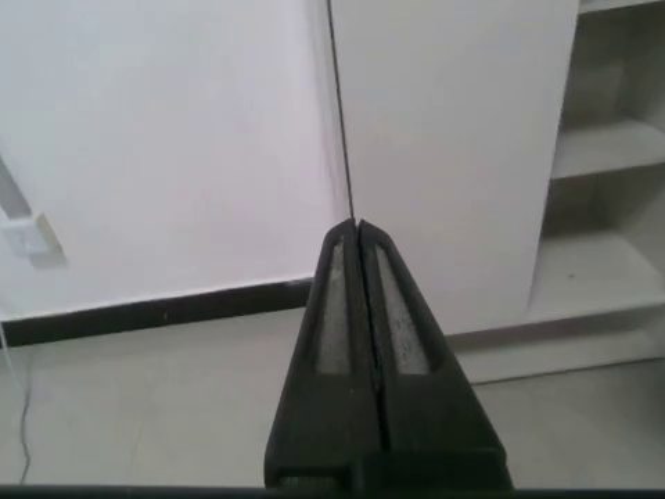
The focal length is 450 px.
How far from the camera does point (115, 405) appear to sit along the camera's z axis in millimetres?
773

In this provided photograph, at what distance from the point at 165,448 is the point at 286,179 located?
481mm

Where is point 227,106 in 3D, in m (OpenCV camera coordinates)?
(-0.165, -0.224, 0.702)

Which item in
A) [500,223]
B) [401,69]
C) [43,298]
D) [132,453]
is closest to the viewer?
[401,69]

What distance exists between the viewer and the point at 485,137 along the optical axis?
0.496 metres

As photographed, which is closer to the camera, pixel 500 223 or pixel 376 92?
pixel 376 92

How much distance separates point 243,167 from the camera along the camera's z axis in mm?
754

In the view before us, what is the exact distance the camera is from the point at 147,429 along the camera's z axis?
73.3 centimetres

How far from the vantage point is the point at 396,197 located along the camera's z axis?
20.60 inches

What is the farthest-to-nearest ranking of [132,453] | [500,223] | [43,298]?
[43,298], [132,453], [500,223]

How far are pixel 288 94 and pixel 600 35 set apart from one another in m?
0.478

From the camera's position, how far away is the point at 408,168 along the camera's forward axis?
50.5 centimetres

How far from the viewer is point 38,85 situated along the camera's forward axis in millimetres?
662

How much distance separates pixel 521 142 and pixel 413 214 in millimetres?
141

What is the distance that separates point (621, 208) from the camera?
75.9 cm

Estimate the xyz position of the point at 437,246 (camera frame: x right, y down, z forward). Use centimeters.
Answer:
(12.9, -0.4, 56.8)

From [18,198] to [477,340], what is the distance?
807 mm

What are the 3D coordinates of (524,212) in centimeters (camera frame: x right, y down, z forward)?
(23.2, -4.5, 55.5)

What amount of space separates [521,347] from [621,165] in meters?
0.326

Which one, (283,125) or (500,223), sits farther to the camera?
(283,125)

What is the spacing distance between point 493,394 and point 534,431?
0.257 feet

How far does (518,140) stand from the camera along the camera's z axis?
1.648 ft
